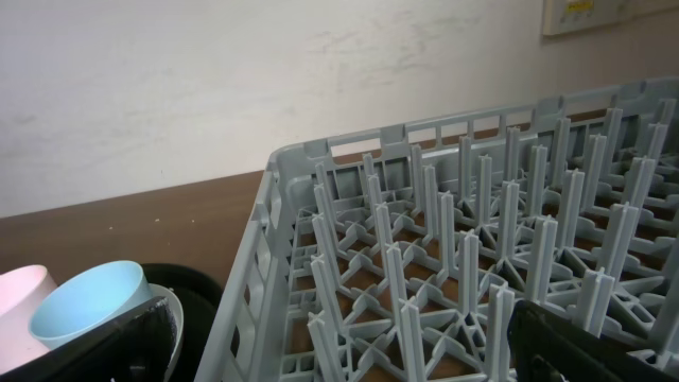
1. If the image were mirrored left to right before planning, on which side, left or right, would the small pink cup at pixel (27, 282) appear?
right
2. Bucketing x into two bins where bin 0 is the left half, which does the blue cup at pixel (109, 288) fall in, column 0 or column 1?
column 0
